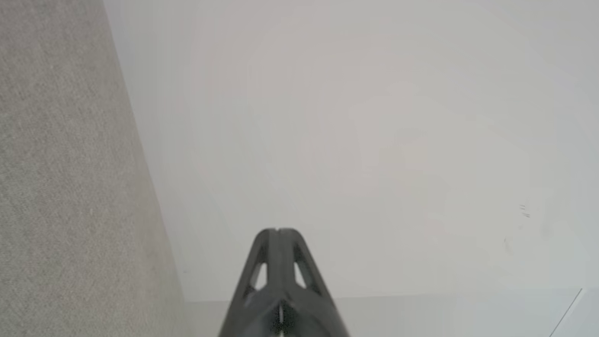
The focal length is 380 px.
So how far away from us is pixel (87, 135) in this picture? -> Depth: 27.8 cm.
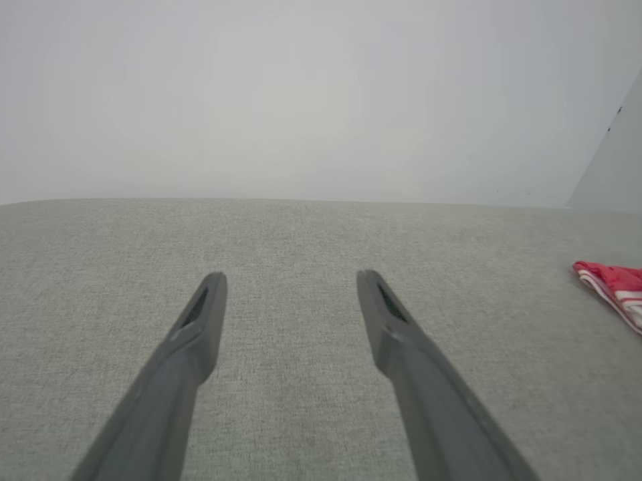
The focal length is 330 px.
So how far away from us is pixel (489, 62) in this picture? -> Depth: 54.0 cm.
